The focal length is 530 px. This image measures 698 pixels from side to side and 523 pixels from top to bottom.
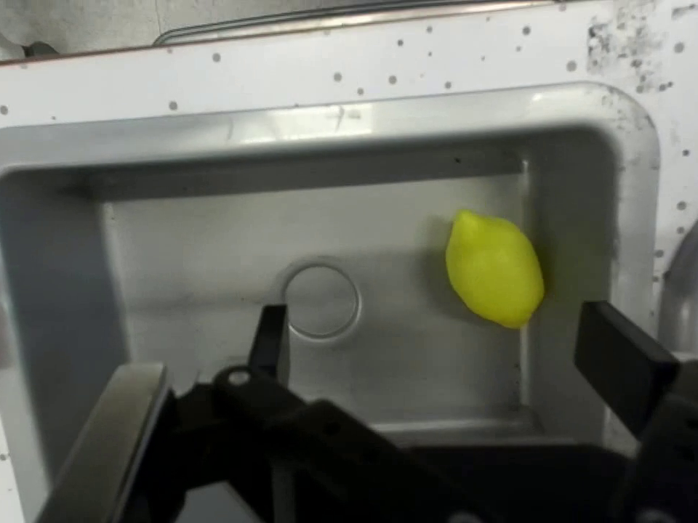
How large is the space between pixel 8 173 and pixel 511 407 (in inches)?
9.38

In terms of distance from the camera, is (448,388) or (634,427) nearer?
(634,427)

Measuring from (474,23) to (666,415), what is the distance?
5.02 inches

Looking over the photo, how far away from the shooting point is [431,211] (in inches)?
9.68

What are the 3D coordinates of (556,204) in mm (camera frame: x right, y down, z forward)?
(83, -23, 214)

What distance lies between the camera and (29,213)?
8.61 inches

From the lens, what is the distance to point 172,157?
190mm

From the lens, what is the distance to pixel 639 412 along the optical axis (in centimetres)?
13.1

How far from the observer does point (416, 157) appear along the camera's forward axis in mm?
240

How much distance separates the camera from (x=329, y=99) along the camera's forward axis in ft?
0.587

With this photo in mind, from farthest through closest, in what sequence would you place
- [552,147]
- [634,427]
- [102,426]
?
[552,147]
[634,427]
[102,426]

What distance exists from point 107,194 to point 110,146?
0.250ft

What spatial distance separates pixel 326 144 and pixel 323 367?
125 millimetres

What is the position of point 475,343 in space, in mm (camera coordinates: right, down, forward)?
(61, 40, 258)

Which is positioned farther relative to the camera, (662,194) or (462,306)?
(462,306)

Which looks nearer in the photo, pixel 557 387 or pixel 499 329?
pixel 557 387

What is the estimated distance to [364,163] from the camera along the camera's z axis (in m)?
0.243

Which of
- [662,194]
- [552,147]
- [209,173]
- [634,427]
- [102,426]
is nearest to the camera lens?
[102,426]

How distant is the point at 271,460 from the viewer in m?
0.094

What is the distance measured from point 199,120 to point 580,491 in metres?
0.158

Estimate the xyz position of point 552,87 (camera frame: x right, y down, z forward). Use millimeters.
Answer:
(65, -56, 171)

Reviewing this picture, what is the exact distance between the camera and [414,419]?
270 millimetres

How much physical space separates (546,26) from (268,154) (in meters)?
0.100
